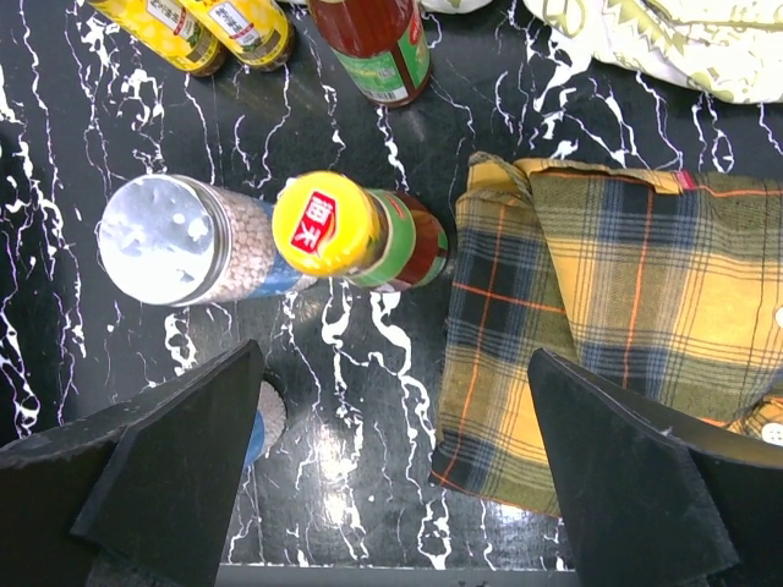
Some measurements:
Figure out whether the yellow-capped sauce bottle at x=159, y=23 lies left or right of the hand.
left
Would you say the plaid cloth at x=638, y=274 is left or right of the gripper?
right
So if I just push forward from here, do I pass within 4.5 cm of the silver-lidded shaker? True or false?
False.
Looking at this photo, what's the depth of the plaid cloth? In cm, please. Leave out the unit.
26.4
